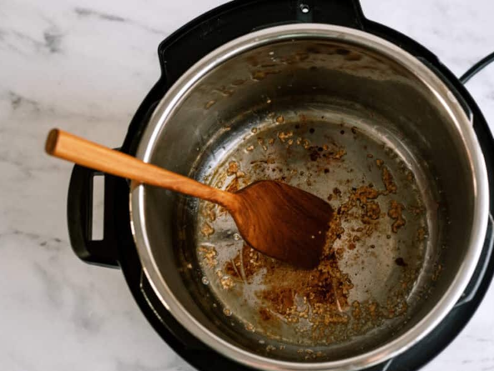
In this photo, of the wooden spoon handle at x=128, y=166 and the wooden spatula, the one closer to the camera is the wooden spoon handle.
